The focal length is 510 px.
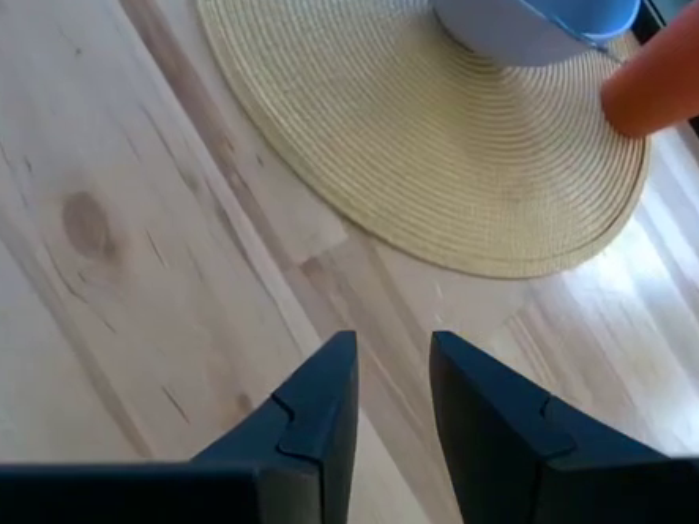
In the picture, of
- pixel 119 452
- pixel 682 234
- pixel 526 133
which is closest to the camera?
pixel 119 452

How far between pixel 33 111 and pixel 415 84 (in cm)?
21.1

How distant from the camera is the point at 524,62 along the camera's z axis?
31.3 cm

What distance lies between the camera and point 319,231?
0.272 m

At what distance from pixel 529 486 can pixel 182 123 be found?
0.240 meters

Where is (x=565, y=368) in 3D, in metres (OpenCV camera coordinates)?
(0.134, 0.066, 0.318)

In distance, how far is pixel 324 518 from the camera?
0.203 feet

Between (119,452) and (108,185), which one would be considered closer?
(119,452)

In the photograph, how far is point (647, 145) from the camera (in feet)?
1.345

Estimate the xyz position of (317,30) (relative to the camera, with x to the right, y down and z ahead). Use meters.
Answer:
(-0.019, -0.136, 0.302)

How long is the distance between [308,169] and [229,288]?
7.7 cm

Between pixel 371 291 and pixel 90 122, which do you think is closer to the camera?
pixel 90 122

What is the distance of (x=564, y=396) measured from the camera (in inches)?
12.29

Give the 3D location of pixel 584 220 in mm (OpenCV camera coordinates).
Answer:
(164, -29, 357)

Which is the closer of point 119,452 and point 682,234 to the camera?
point 119,452

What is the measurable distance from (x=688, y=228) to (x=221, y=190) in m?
0.370

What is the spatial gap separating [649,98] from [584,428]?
14.87 inches

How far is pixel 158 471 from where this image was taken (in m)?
0.035

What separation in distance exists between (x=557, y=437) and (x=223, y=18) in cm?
27.9

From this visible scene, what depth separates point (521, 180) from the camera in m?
0.341

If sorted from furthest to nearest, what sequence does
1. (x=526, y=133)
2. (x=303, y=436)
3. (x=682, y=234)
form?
(x=682, y=234), (x=526, y=133), (x=303, y=436)

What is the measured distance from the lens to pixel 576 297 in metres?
0.338

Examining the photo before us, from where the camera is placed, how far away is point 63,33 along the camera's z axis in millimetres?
240
